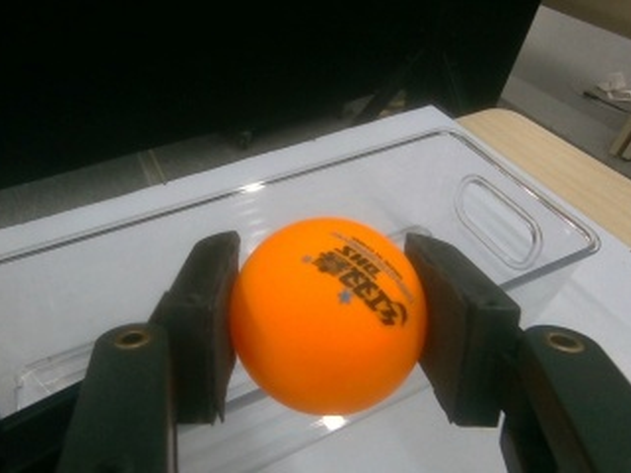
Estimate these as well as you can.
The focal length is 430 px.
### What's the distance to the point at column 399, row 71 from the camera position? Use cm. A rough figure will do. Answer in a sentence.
The estimated depth of the point at column 399, row 71 from the camera is 135cm.

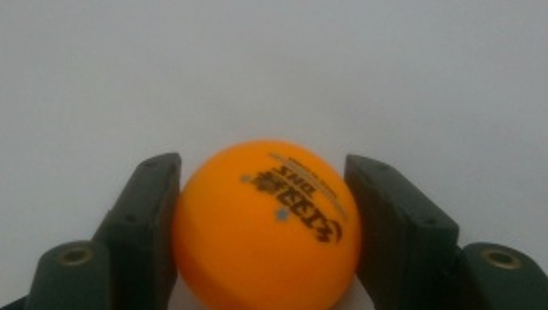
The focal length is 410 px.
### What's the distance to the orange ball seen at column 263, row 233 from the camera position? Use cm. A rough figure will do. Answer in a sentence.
The estimated depth of the orange ball seen at column 263, row 233 from the camera is 7cm.

